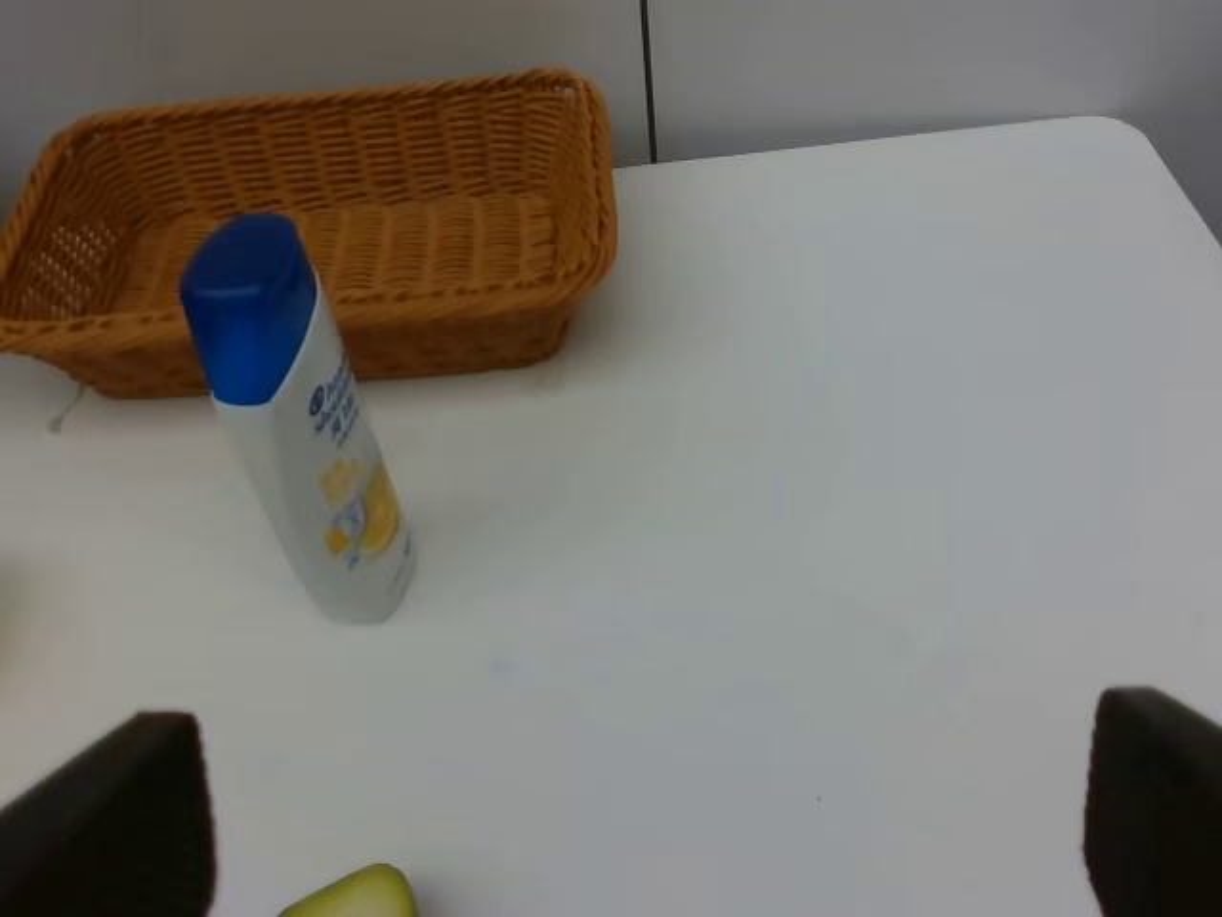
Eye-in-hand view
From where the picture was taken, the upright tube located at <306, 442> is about 39 centimeters away.
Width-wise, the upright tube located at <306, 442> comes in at 5 centimeters.
